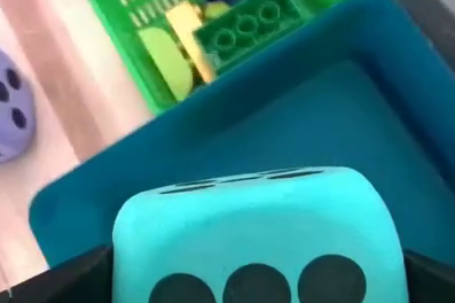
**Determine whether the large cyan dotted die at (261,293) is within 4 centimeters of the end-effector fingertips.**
yes

